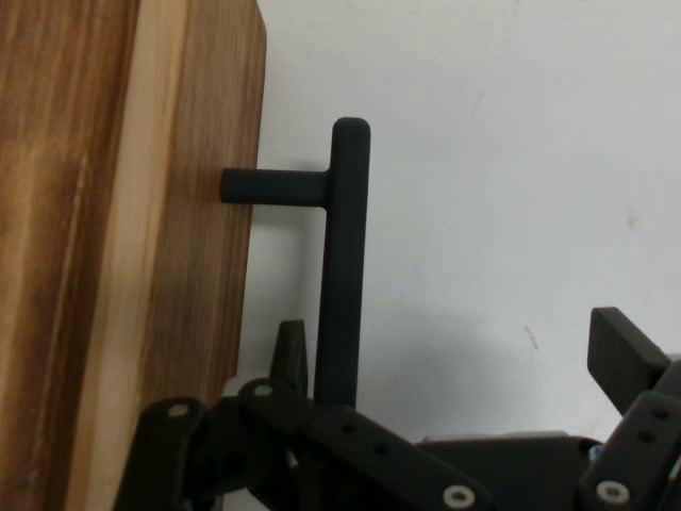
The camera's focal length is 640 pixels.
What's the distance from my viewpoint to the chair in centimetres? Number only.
not found
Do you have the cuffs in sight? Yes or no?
no
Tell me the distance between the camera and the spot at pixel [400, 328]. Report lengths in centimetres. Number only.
27.6
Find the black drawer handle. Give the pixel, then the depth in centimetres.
[343, 266], 22.7 centimetres
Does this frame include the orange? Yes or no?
no
